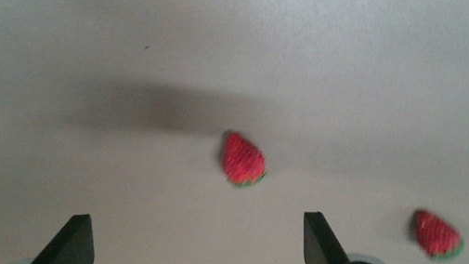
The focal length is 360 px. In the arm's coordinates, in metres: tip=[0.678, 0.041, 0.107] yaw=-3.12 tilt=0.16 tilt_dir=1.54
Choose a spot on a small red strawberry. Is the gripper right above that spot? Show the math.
Small red strawberry: at (243, 163)
Where the gripper would land: (207, 126)
Error right in the image ~ 0.026 m
Error up in the image ~ -0.020 m
Image right, in the arm's axes = (cos(yaw), sin(yaw)) = (cos(-3.12), sin(-3.12)) = (-1.000, -0.022)
Image up, in the arm's axes = (-sin(yaw), cos(yaw)) = (0.022, -1.000)
Move = error right * image right + error up * image up = 0.026 * (-1.000, -0.022) + (-0.020) * (0.022, -1.000) = (-0.026, 0.019) m
New position = tip + move = (0.678, 0.041) + (-0.026, 0.019) = (0.652, 0.060) m
Length of the move = sqrt((-0.026)**2 + 0.019**2) = 0.032 m
Lined up (within 0.02 m)? 0.032 >= 0.02, so no
